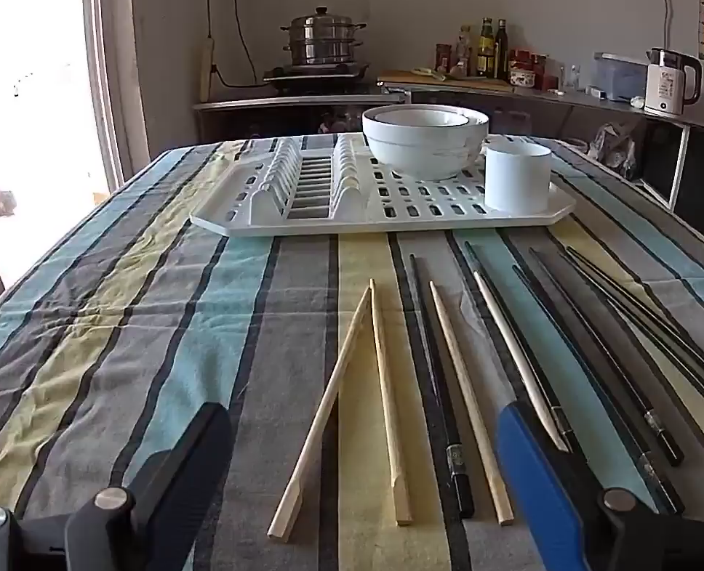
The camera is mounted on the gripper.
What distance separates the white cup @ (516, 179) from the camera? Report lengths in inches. 15.7
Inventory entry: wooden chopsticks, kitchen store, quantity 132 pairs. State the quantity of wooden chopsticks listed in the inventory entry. The entry lists 132 pairs of wooden chopsticks.
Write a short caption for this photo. Chopsticks and a dish rack on a table
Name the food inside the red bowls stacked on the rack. The bowls are white, and no food is visible.
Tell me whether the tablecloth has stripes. Yes, the tablecloth is striped.
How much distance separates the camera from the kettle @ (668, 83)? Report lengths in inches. 43.2
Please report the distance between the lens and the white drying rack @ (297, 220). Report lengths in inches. 16.2
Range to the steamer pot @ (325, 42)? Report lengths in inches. 54.9
